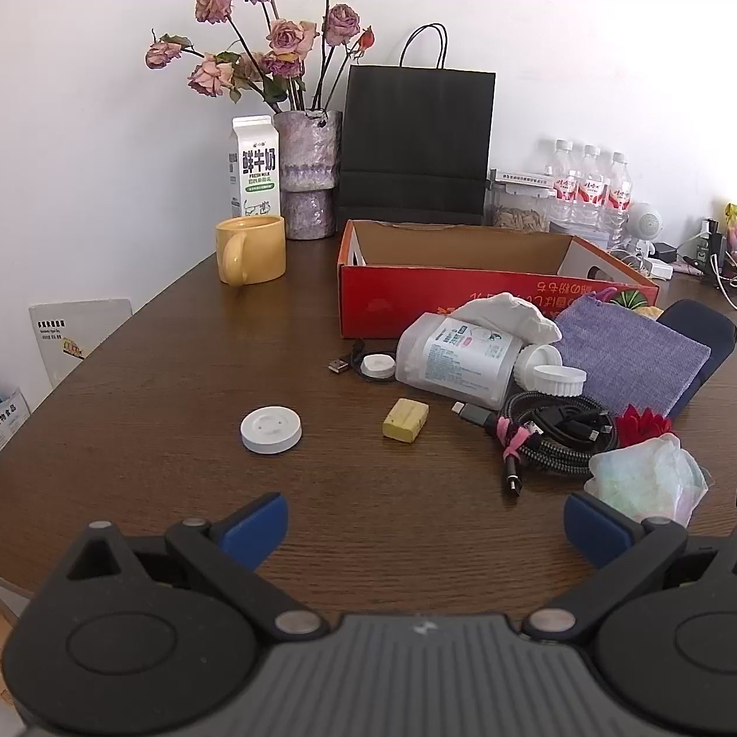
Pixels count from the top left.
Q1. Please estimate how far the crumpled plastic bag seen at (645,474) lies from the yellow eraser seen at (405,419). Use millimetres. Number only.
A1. 153

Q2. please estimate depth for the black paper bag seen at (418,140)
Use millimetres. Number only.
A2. 654

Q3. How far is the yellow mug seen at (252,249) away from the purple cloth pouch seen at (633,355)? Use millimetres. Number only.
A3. 449

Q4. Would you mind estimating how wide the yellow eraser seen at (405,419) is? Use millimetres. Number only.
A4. 25

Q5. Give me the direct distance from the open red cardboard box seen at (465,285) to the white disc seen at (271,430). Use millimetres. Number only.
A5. 213

